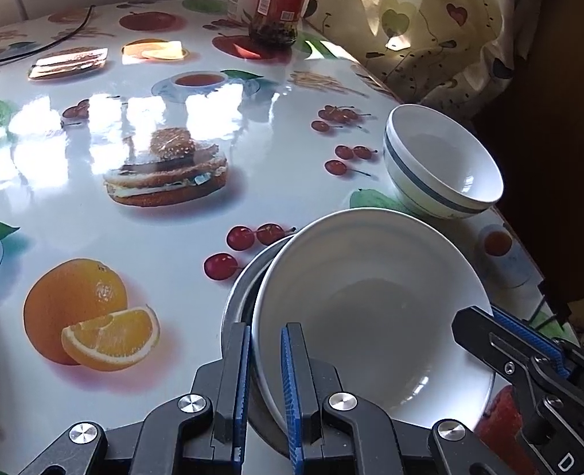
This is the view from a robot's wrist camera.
How far from the camera would you say point <502, 73> is in cm? No need to be exact. Return JSON. -> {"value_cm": 52}
Checking: how far is point <478, 47> from point <350, 75> in cm? No need to be exact. Return JSON. -> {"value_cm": 36}
Tell which is farther away: point <478, 47> or point <148, 186>. Return JSON. -> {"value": "point <478, 47>"}
Give the depth of point <78, 39> relative to the camera. I need it in cm. No need to be exact. Return JSON. -> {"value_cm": 34}
Which one is deeper in the image, point <237, 16> or point <190, 379>? Return JSON. -> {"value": "point <237, 16>"}
How far away from the viewer does point <350, 75> sit in cm? No need to be exact. Return JSON. -> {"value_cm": 42}
